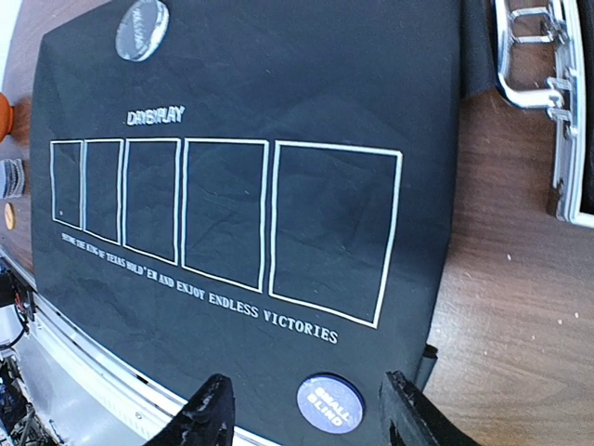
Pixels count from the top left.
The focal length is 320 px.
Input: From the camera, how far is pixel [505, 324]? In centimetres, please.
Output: about 14.9 centimetres
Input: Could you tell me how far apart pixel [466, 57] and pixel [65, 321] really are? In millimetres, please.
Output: about 524 millimetres
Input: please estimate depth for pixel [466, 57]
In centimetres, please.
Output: about 12.6 centimetres
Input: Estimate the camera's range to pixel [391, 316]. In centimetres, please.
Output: about 16.1 centimetres
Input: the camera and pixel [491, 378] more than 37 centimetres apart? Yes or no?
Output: no
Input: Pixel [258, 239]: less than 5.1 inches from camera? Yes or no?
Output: no
